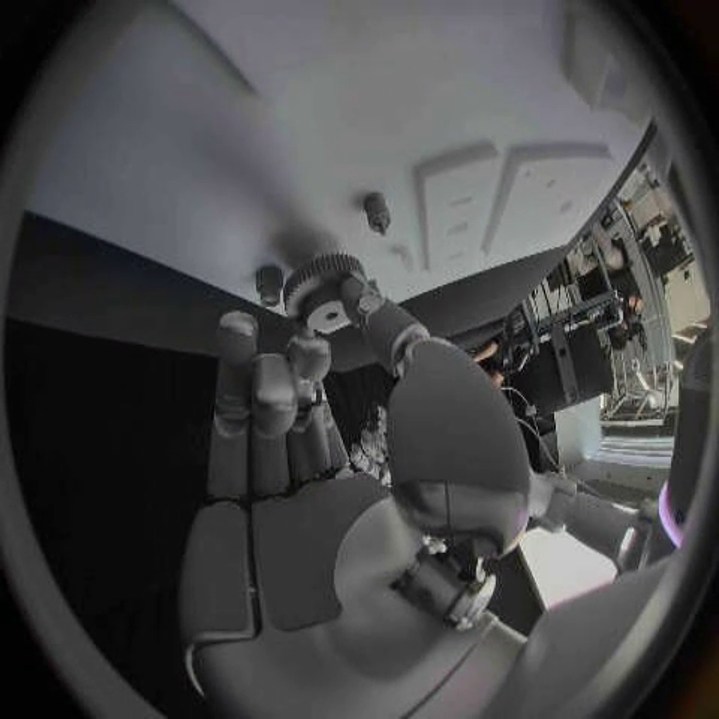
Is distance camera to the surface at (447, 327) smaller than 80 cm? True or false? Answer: True.
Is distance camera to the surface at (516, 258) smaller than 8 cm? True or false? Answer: False.
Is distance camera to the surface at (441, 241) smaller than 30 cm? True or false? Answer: True.
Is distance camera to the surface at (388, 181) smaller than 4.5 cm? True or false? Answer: False.
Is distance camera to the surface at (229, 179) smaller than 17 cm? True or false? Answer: True.
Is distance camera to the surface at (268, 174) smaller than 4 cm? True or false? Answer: False.
